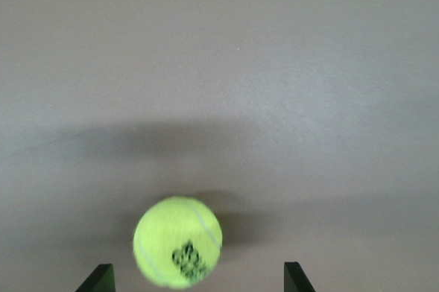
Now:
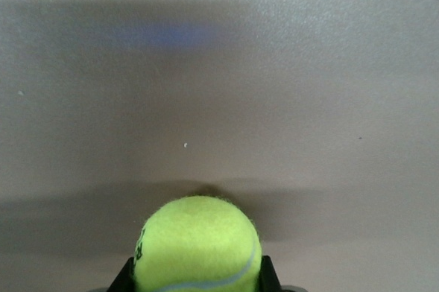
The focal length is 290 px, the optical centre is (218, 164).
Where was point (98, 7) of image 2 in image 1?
[337, 224]
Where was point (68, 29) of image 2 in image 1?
[321, 234]
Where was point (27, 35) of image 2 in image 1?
[301, 237]
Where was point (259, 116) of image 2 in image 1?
[419, 272]
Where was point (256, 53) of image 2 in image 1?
[415, 240]
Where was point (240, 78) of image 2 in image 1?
[407, 253]
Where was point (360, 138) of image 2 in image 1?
out of view
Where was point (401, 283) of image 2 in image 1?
out of view
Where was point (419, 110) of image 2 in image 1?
out of view
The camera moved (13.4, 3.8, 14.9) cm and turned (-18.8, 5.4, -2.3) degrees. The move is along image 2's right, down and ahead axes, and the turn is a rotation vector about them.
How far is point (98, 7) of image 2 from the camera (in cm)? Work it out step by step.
Match in image 1: (337, 224)
Lens distortion: small
Without the rotation = (337, 224) rotated by (18.8, -5.4, 2.3) degrees = (304, 131)
Shift in x = 304 − 98 = 206 px
Pixels from centre = 304 − 218 = 86 px
Depth = (focal length × move right − pixels from centre × move ahead) / shift = (290 × 13.4 − 86 × 14.9) / 206 = (3886 − 1281.4) / 206 = 2604.6 / 206 = 12.6 cm
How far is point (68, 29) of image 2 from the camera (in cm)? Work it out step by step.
Match in image 1: (321, 234)
Lens distortion: small
Without the rotation = (321, 234) rotated by (18.8, -5.4, 2.3) degrees = (288, 140)
Shift in x = 288 − 68 = 220 px
Pixels from centre = 288 − 218 = 70 px
Depth = (focal length × move right − pixels from centre × move ahead) / shift = (290 × 13.4 − 70 × 14.9) / 220 = (3886 − 1043) / 220 = 2843 / 220 = 12.9 cm
